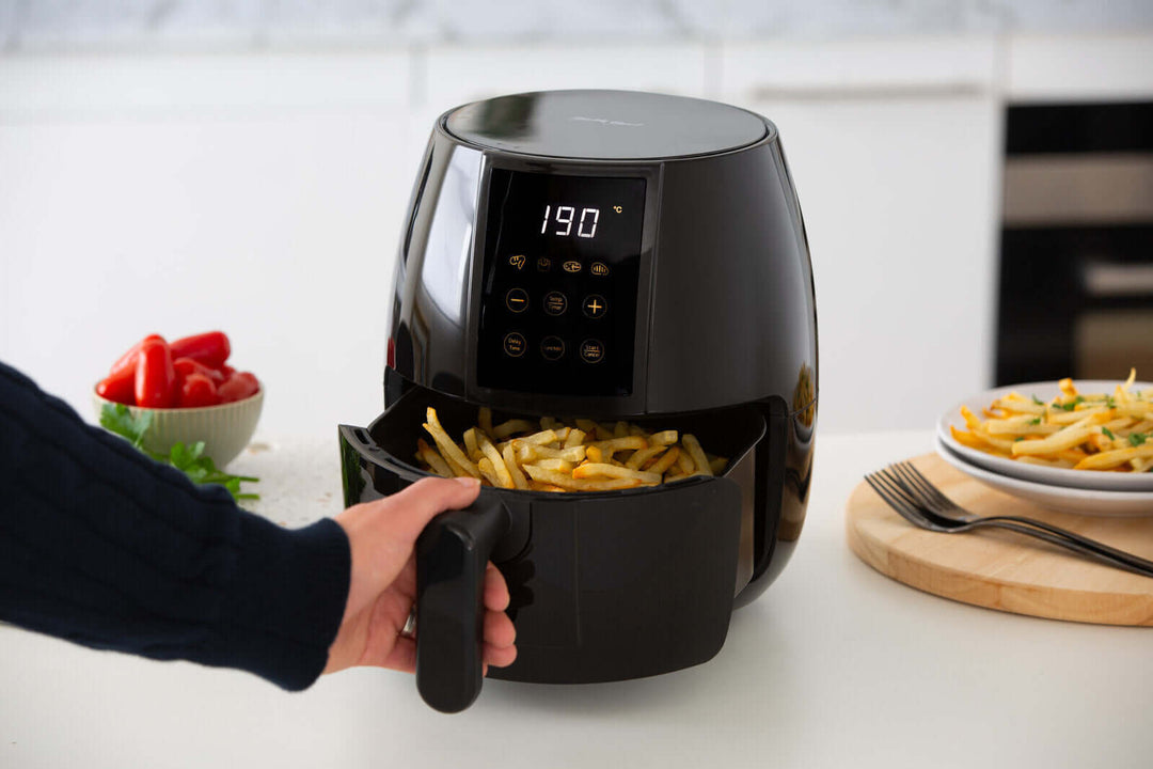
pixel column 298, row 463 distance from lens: 1.5 m
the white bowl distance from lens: 1.4 m
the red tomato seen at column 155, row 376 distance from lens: 1.4 m
